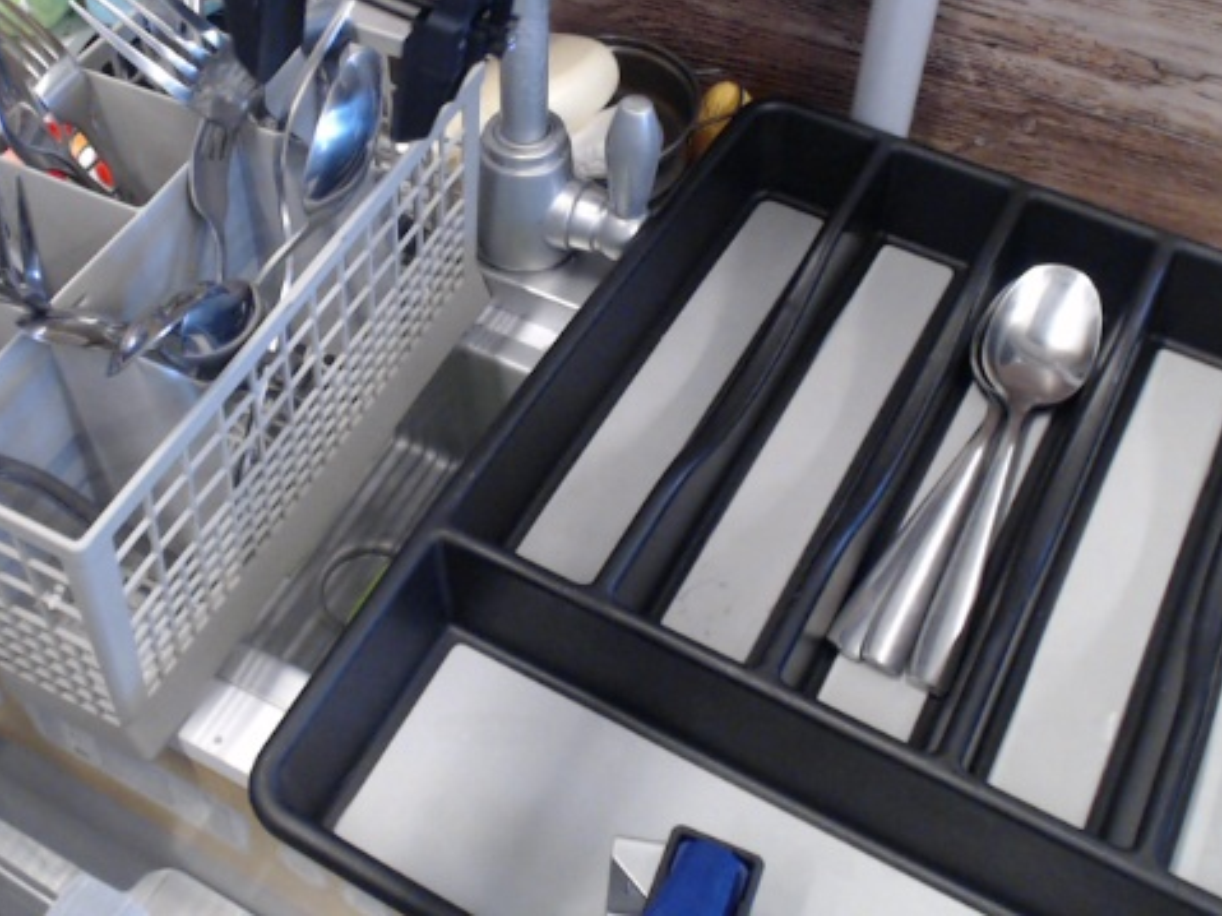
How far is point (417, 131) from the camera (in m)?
0.465
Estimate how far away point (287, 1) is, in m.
0.478
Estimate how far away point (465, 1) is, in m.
0.434
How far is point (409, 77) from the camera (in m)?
0.450
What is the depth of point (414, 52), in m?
0.442
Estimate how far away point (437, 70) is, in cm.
44.3
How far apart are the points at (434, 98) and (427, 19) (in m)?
0.027
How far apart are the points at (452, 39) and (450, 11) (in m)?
0.008
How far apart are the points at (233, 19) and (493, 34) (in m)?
0.083
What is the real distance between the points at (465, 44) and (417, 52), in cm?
1.4
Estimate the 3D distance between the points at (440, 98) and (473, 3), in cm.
3.2
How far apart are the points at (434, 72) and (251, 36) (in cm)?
6.2
